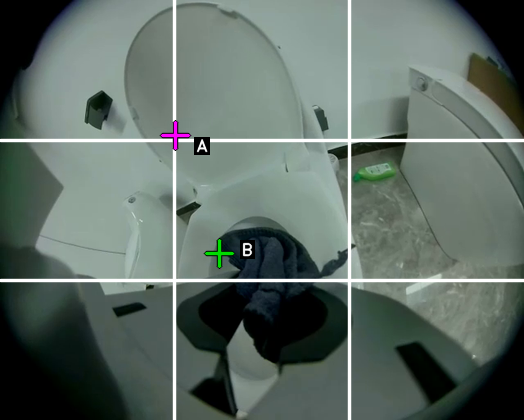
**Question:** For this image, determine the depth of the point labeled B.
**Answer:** 27.8 cm

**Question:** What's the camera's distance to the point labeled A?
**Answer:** 22.0 cm

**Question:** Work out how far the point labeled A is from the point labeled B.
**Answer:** 29.5 cm

